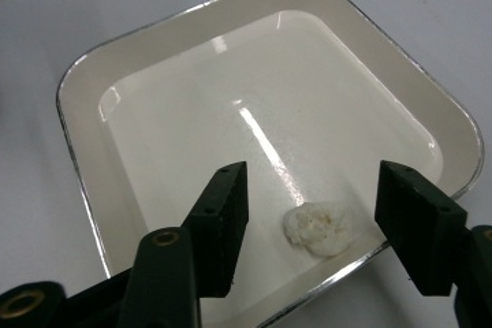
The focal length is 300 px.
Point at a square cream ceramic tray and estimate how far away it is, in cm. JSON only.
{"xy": [271, 84], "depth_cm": 15.4}
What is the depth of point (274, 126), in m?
0.142
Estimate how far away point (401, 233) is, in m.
0.080
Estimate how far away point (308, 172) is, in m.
0.131
